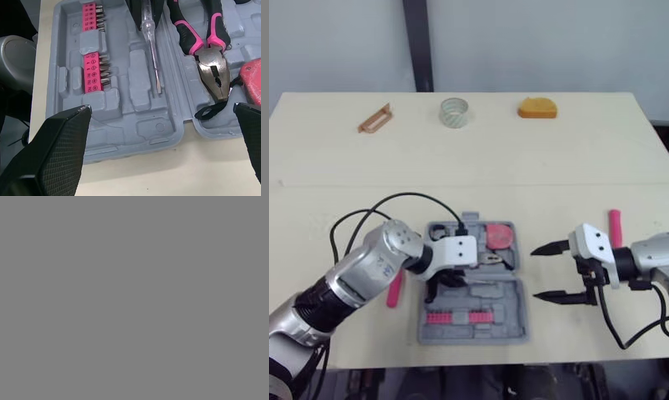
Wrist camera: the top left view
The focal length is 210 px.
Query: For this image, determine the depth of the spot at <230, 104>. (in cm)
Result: I'd say 18.2 cm.
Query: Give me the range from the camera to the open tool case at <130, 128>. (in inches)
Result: Somewhere near 7.6 in.
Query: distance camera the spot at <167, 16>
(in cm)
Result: Its depth is about 22.4 cm.
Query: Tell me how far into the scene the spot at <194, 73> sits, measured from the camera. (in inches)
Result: 7.6 in.
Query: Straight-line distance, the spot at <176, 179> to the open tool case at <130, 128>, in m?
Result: Around 0.057 m.
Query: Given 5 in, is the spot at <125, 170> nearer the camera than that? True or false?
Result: false
